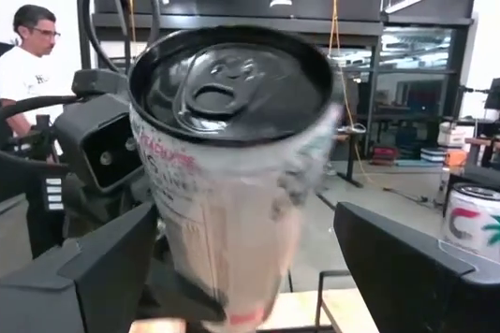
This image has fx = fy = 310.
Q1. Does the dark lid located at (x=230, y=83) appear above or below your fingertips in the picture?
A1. The dark lid located at (x=230, y=83) appears above the fingertips in the picture.

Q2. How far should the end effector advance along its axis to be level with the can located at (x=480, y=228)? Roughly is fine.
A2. 0.16 m along the approach axis.

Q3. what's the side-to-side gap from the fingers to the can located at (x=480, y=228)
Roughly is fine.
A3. 0.24 m to the right, approximately.

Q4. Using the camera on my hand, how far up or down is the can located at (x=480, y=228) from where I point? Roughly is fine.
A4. Approximately 0.11 m down.

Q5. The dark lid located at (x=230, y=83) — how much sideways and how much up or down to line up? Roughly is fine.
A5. Jog 0.01 m to the left and 0.05 m up.

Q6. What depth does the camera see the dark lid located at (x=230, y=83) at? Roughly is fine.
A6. The depth is 0.08 m.

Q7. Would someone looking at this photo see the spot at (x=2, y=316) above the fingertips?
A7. No.

